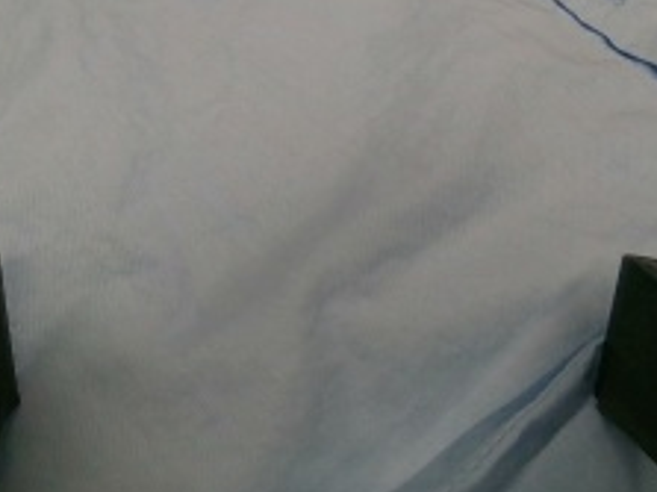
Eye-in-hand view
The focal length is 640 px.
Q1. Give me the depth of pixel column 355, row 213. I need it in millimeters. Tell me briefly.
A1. In camera coordinates, pixel column 355, row 213 has a depth of 112 millimeters.

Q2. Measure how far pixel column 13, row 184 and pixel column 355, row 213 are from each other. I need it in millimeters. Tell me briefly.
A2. The Euclidean distance from pixel column 13, row 184 to pixel column 355, row 213 measures 61 millimeters.

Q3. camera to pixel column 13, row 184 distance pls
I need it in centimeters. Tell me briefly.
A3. In this image, the depth of pixel column 13, row 184 is roughly 11 centimeters.

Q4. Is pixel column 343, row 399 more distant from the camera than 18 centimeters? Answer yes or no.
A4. No.

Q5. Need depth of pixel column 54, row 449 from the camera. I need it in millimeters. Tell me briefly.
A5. Pixel column 54, row 449 appears at a camera distance of 84 millimeters.

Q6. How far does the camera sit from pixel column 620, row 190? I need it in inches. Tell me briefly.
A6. Seen from the camera, pixel column 620, row 190 lies at a depth of 5 inches.

